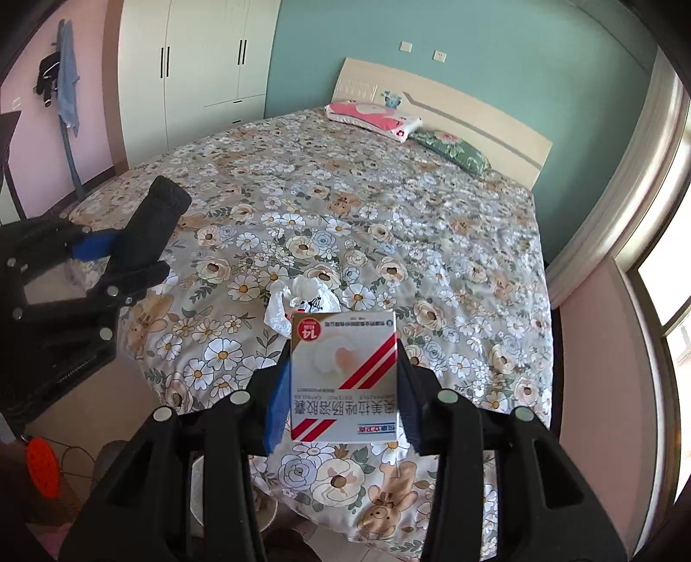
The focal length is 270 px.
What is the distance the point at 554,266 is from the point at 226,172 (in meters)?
2.259

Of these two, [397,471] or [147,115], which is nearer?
[397,471]

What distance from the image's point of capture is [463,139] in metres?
1.598

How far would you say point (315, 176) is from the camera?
988 mm

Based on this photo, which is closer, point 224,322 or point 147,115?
point 224,322

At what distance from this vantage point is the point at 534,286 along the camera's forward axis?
0.809 m

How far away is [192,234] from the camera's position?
2.116 ft

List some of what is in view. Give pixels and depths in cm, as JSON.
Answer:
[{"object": "roll", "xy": [156, 225], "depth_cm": 12.8}, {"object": "crumpled white plastic bag", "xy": [302, 301], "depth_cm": 50.5}]

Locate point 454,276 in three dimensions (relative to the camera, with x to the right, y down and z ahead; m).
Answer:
(0.336, -0.020, 0.747)

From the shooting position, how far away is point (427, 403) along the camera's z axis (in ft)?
0.238

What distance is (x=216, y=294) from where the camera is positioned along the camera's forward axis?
54.4cm

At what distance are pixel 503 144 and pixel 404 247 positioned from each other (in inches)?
59.82

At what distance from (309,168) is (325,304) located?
73.9cm

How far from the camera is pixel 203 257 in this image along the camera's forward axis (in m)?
0.603

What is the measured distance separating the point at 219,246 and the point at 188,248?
0.290ft

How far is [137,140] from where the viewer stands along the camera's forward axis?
1.355 metres

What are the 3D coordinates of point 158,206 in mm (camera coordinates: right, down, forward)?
(-110, -46, 126)

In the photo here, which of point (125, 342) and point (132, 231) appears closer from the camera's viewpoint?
point (132, 231)
